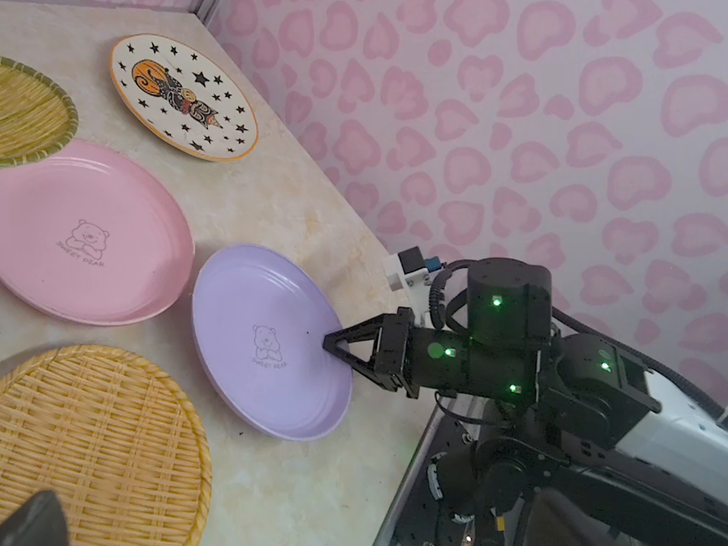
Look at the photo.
The distance between the camera and the pink plate seen at 82,230 comes out to forty-six centimetres.
The picture puts the lilac plate seen at 264,313 at a depth of fifty-four centimetres.
Taking depth into account, the yellow woven-pattern plate seen at 87,427 and the lilac plate seen at 264,313 are twenty-two centimetres apart.
The true width of the lilac plate seen at 264,313 is twenty-one centimetres.
Along the camera's viewing axis, the yellow woven-pattern plate seen at 87,427 is thirty-six centimetres out.
